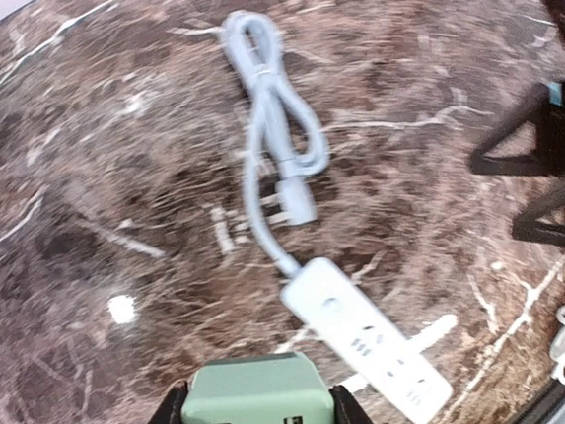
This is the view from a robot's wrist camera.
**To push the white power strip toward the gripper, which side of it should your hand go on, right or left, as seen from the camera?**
Right

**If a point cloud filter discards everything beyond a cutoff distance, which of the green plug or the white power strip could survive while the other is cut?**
The green plug

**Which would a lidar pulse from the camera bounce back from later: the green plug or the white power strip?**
The white power strip

